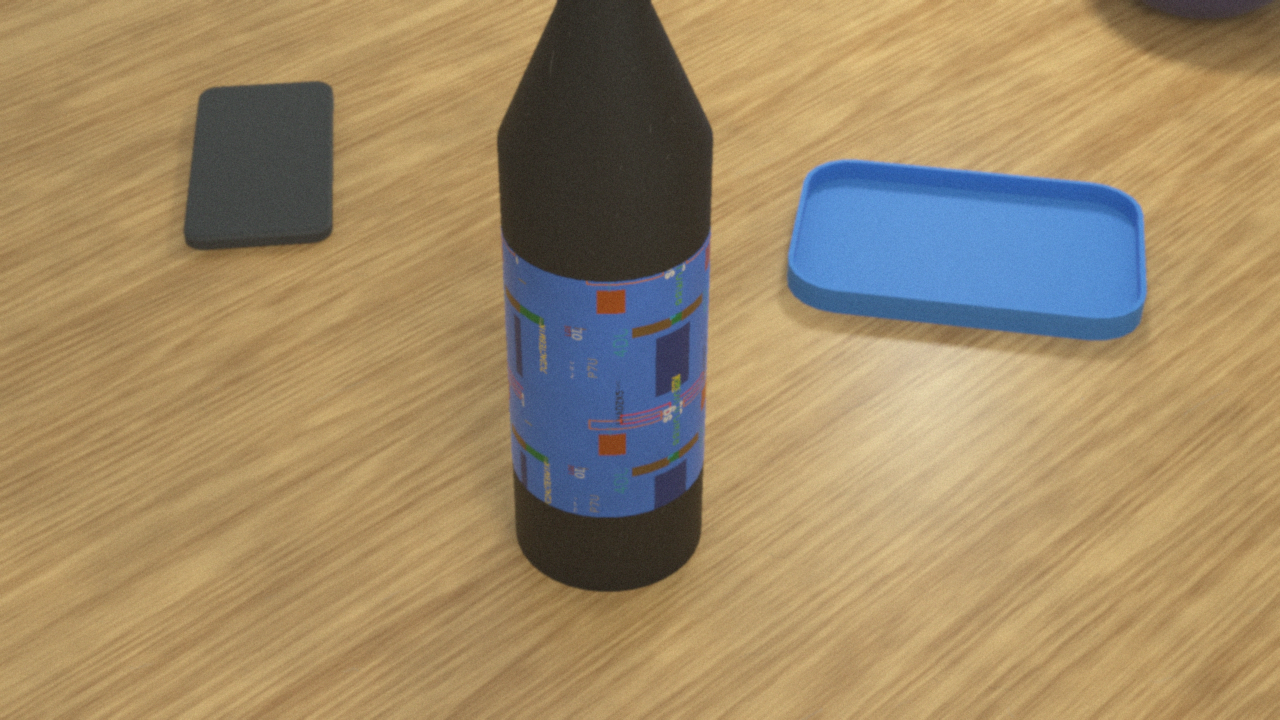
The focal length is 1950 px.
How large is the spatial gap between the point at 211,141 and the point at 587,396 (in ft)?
1.290

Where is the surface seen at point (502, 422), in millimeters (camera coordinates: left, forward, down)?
(60, 850, 27)

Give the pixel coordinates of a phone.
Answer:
[261, 166]

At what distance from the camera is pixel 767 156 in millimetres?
1023

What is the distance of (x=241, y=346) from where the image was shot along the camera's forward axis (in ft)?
2.928

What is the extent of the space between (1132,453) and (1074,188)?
19.4 centimetres

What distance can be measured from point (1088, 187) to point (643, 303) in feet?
1.237

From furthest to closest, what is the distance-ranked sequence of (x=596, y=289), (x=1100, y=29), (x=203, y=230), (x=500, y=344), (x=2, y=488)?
(x=1100, y=29) → (x=203, y=230) → (x=500, y=344) → (x=2, y=488) → (x=596, y=289)

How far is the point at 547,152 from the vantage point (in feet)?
2.150

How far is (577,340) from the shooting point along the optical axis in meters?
0.693

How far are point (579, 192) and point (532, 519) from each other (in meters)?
0.162

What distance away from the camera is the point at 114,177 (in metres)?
1.005

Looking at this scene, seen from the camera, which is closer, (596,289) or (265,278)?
(596,289)

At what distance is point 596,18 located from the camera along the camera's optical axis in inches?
25.11

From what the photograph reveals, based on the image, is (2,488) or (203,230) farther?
(203,230)

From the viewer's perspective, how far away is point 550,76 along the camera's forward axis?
2.135ft

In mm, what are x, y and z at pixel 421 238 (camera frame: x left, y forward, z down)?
(108, 962, -60)

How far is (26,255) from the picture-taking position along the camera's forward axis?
950 millimetres
